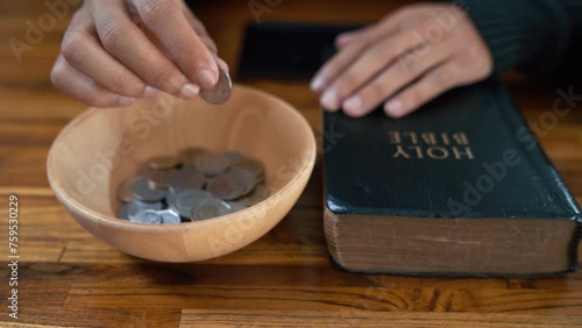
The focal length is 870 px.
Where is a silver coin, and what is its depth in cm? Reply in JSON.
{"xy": [187, 201], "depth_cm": 53.7}
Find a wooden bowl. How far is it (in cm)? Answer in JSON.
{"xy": [165, 134], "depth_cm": 59.7}
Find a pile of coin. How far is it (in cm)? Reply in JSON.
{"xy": [192, 187], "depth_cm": 55.7}
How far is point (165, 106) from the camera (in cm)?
59.2
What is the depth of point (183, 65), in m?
0.521
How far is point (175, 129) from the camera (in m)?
0.599
